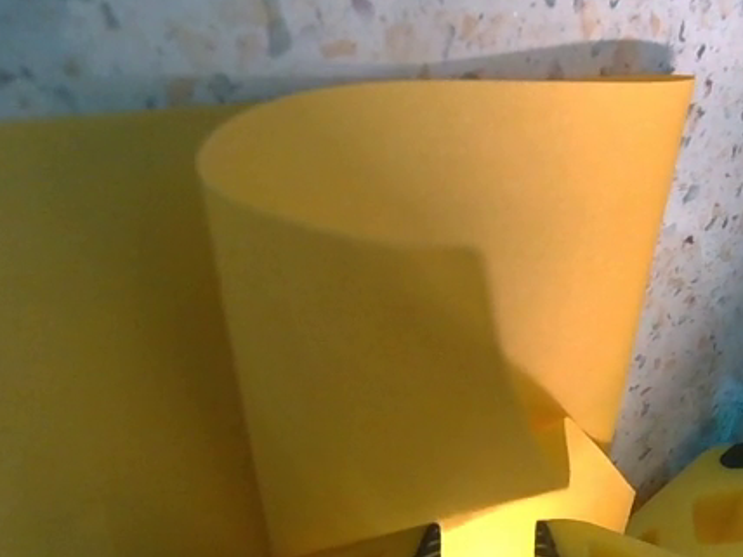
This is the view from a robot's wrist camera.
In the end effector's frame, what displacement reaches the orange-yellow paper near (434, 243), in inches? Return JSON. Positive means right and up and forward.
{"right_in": -0.2, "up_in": 1.8, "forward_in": -0.1}
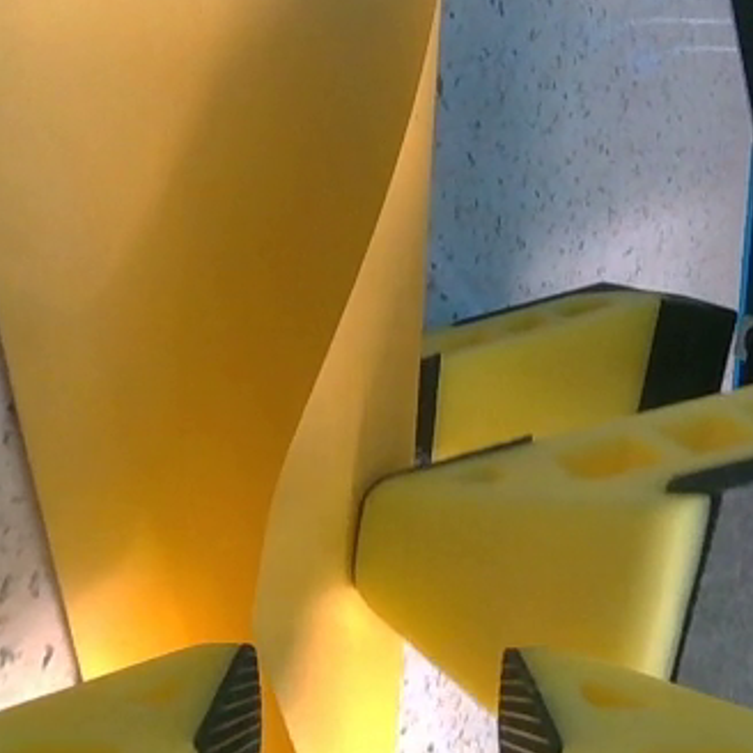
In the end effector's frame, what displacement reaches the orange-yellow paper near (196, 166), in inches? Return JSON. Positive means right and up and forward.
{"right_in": -0.9, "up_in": 1.7, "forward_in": 1.7}
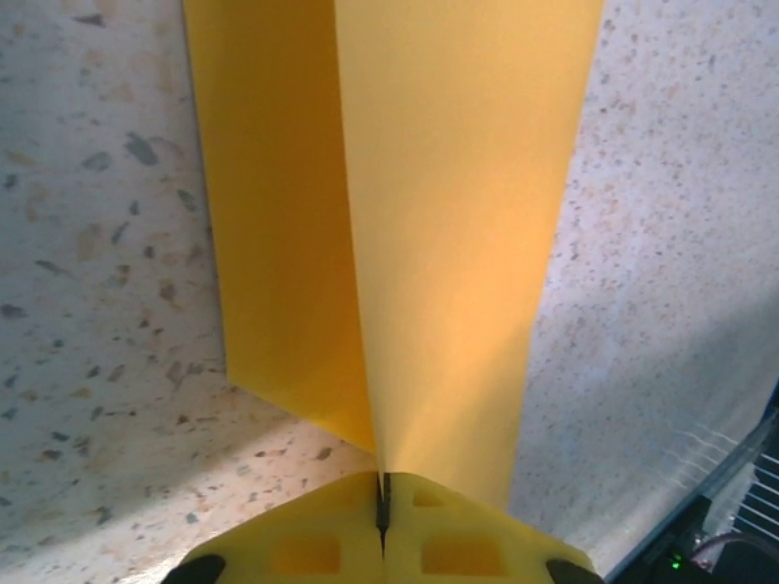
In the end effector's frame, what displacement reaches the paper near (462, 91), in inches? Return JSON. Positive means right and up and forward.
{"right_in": 0.6, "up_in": 2.6, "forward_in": 1.8}
